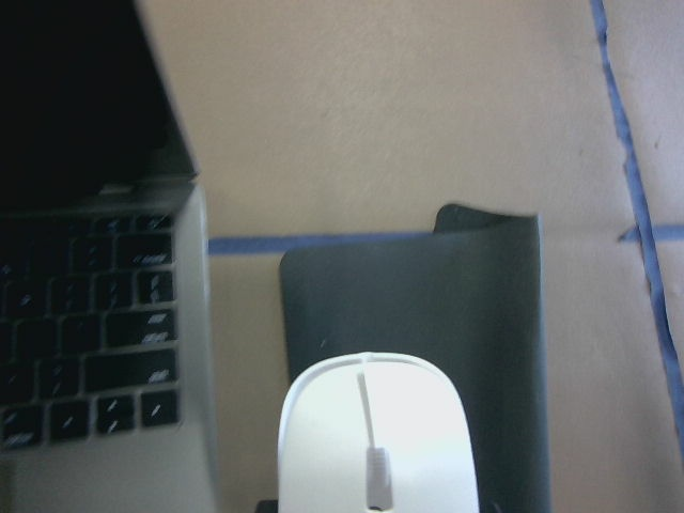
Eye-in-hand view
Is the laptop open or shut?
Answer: Open
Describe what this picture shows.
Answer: A white mouse is in front of a dark mat with a curled edge, beside a silver laptop with black keys, on a tan surface marked with blue tape.
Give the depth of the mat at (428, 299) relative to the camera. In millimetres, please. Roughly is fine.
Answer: 265 millimeters
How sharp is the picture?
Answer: Slightly blurry and soft
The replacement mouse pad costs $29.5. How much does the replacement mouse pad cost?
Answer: $29.5
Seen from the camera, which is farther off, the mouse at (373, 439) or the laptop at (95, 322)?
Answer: The laptop
